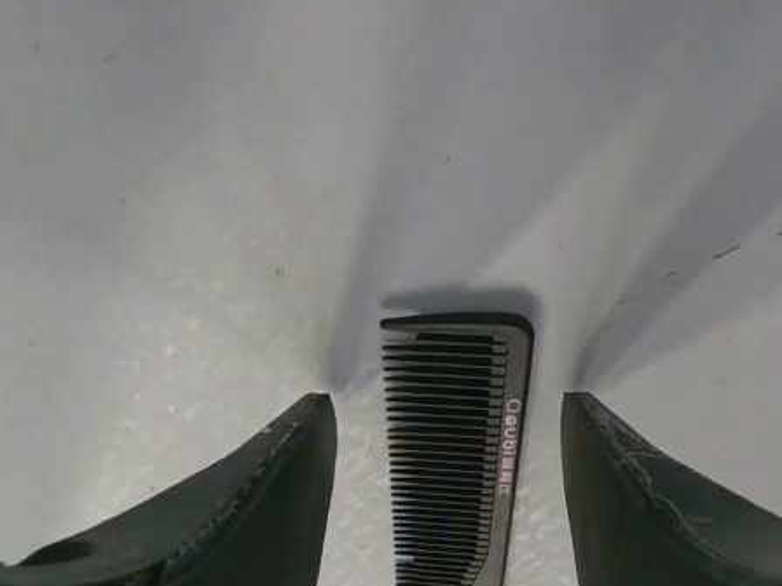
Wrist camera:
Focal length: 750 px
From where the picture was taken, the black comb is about 14.8 cm away.
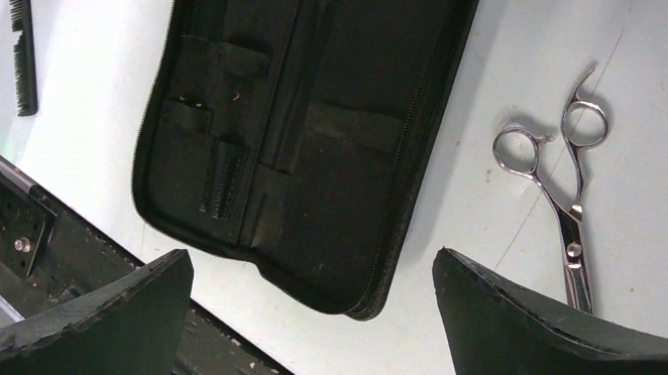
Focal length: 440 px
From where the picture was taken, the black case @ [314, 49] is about 28.0 cm away.
